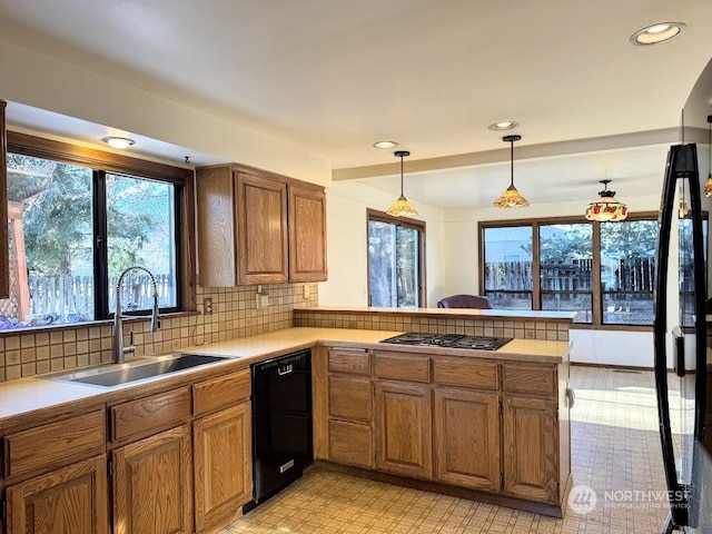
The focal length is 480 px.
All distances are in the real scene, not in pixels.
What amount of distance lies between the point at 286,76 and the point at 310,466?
8.21 ft

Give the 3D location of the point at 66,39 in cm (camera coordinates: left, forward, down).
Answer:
(113, 188, -89)

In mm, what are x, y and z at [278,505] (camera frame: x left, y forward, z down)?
(454, 2822, 1400)

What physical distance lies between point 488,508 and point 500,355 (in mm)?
897

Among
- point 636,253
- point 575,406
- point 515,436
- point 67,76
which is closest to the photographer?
point 67,76

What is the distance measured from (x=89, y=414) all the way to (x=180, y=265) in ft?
4.53

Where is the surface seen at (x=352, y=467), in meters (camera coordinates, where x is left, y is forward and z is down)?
(0.03, 3.21, 1.34)

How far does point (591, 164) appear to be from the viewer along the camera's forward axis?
4.26 m

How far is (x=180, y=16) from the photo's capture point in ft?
5.60

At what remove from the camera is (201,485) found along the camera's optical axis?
2391 mm

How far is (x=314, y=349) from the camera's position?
325cm

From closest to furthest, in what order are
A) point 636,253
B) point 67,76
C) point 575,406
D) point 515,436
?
point 67,76, point 515,436, point 575,406, point 636,253

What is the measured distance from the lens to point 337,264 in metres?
4.66

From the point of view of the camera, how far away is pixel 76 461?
185 centimetres

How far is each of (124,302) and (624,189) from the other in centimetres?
555

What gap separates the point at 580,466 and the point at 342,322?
1.97 m

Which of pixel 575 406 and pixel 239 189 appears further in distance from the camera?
pixel 575 406

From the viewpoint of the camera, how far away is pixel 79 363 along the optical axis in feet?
8.05

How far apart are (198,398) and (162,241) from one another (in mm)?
1158

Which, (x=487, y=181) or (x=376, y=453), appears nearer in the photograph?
(x=376, y=453)

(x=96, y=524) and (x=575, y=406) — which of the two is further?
(x=575, y=406)

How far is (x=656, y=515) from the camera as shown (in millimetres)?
2672

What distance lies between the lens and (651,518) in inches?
104
